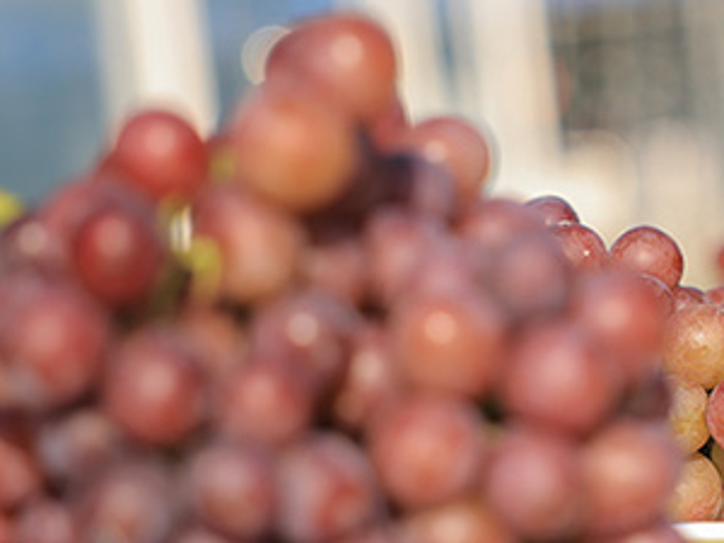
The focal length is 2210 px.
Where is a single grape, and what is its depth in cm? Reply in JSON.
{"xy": [339, 63], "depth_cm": 43.4}
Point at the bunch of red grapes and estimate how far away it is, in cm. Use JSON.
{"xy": [293, 384], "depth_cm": 41.3}
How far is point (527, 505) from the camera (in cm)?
41.4
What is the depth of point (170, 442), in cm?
41.7
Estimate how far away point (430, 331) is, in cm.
41.7
